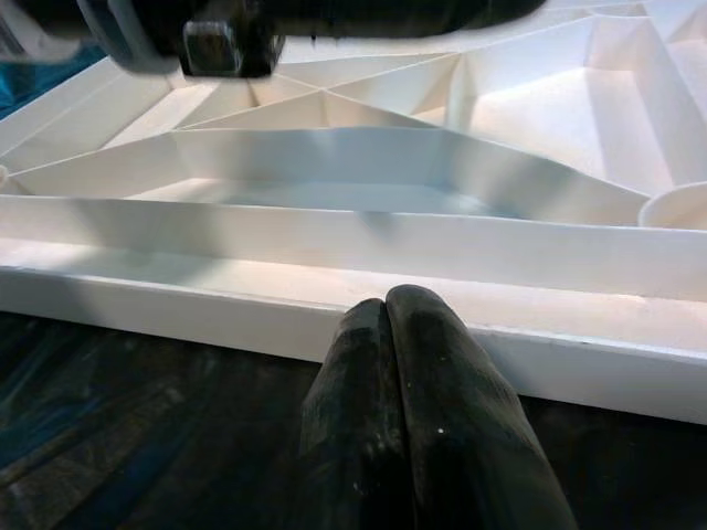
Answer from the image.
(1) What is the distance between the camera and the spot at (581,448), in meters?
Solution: About 0.11 m
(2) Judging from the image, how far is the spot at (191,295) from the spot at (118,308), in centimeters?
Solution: About 4 cm
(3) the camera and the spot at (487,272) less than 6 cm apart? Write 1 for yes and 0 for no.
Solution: 0
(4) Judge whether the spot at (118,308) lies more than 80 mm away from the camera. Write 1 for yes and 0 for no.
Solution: 1
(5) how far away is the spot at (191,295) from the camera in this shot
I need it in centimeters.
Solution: About 13 cm
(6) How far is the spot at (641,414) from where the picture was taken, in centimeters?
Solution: About 11 cm
